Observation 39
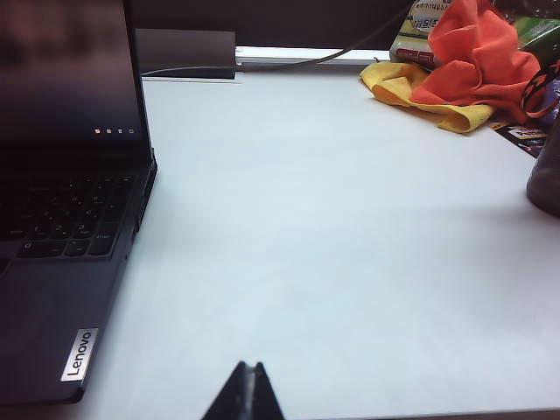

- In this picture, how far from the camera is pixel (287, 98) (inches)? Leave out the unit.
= 23.2
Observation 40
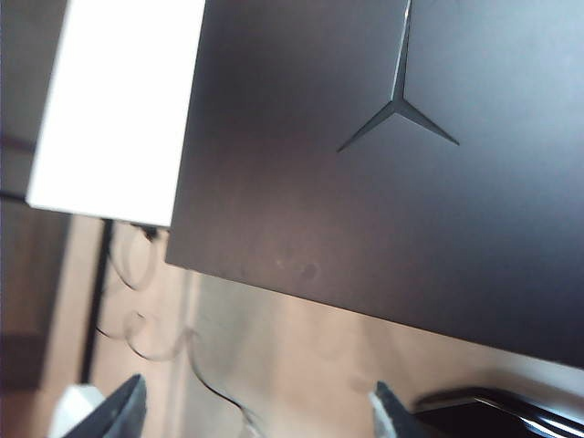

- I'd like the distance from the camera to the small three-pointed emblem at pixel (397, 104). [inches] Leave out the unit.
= 7.5
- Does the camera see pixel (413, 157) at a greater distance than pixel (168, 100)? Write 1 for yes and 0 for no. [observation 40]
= 0
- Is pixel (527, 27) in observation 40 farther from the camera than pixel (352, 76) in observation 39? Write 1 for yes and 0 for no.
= 0
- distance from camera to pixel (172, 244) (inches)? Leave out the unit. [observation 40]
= 12.6
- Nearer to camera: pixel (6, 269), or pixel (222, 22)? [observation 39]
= pixel (6, 269)
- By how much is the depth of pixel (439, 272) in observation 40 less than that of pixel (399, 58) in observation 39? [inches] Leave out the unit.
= 18.7
